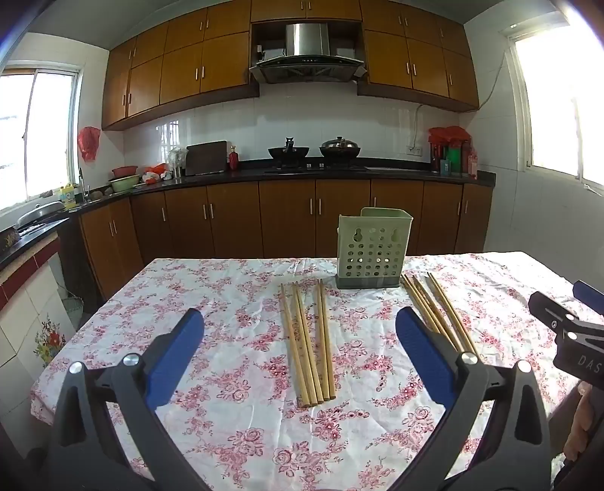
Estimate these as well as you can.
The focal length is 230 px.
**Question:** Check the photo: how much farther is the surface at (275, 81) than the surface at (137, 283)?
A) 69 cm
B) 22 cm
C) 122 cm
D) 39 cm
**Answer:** C)

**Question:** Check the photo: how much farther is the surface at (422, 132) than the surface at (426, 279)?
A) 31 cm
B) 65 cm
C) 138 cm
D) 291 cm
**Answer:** C)

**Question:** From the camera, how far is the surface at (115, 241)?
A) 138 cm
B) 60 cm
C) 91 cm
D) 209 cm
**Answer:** A)

